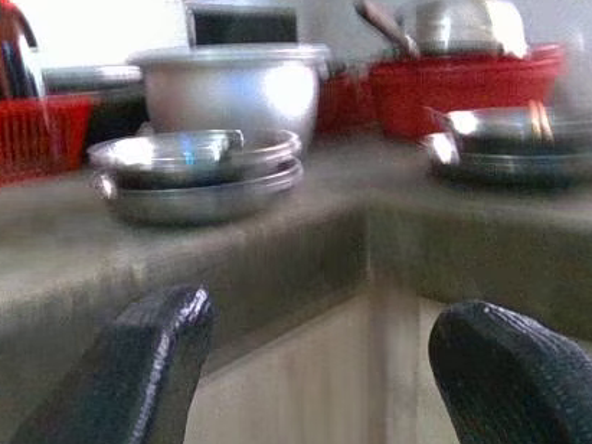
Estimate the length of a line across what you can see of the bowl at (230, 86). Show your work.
Actual size: about 19.9 cm
Endpoints: (144, 78), (317, 96)
Size in pixels = sqrt((317 - 144)^2 + (96 - 78)^2) = 174 px
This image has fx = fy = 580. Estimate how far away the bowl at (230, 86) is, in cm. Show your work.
Depth = focal length * actual size / size in pixels = 580 * 19.9 / 174 = 66.3 cm
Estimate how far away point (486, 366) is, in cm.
8.4
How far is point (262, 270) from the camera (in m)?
0.41
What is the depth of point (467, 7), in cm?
75.1
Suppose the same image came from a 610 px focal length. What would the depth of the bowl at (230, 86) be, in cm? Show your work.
Depth = focal length * actual size / size in pixels = 610 * 19.9 / 174 = 69.8 cm
